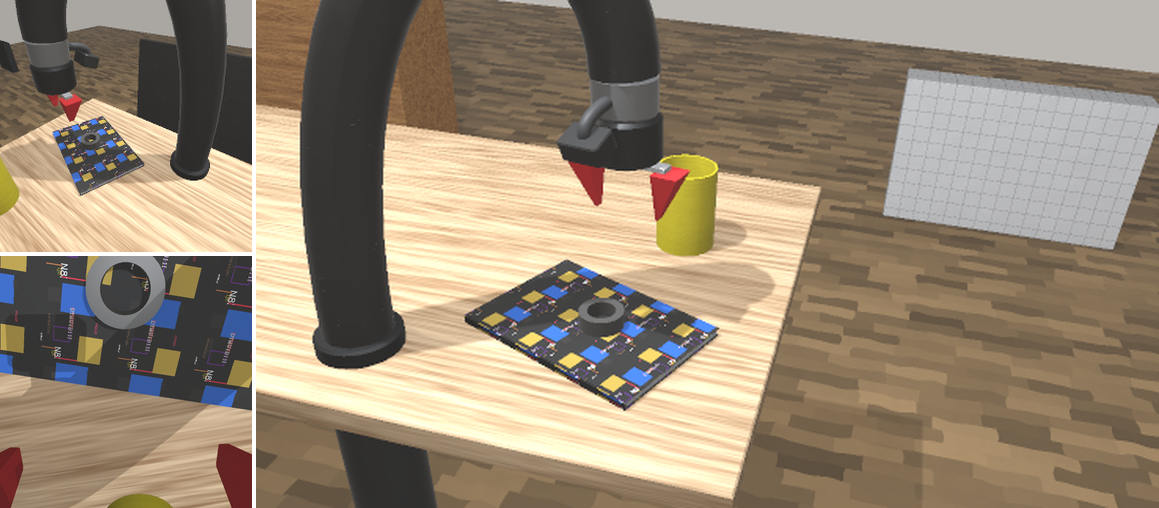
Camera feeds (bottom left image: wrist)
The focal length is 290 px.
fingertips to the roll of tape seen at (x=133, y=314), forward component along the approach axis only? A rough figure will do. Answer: 10 cm.
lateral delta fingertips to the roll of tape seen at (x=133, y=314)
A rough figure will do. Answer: Right by 1 cm.
